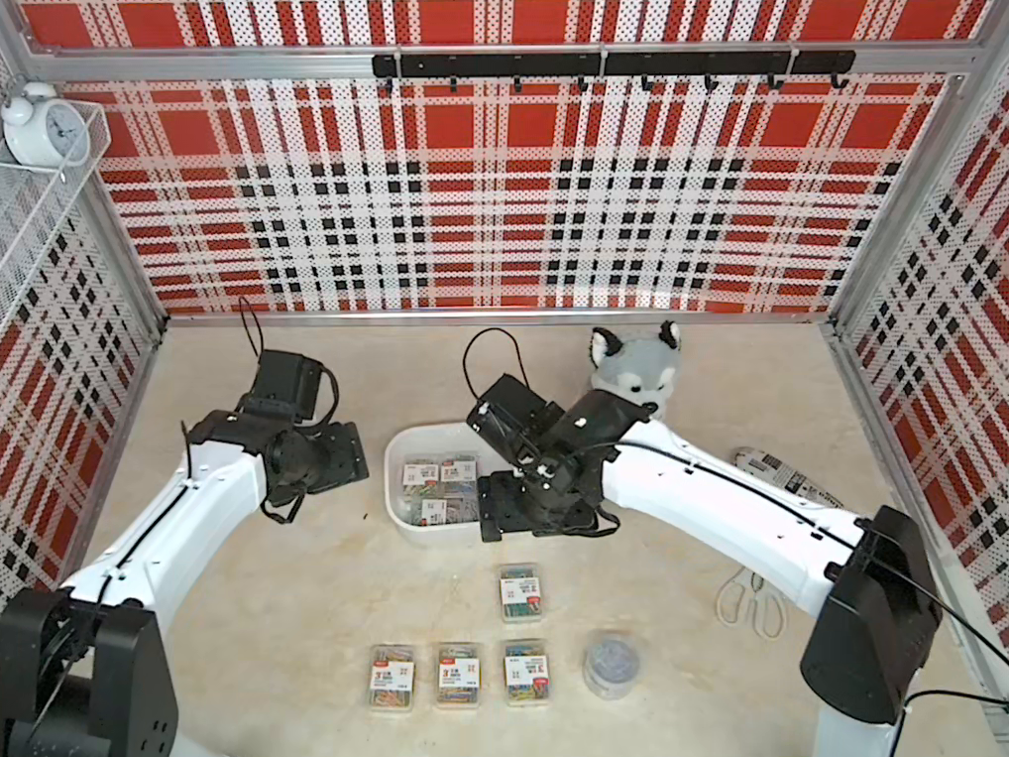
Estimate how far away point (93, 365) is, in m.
1.106
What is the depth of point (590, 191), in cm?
111.2
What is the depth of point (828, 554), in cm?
47.7
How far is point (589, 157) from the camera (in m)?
1.067
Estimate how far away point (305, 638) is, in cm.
88.8
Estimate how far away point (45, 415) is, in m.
0.973
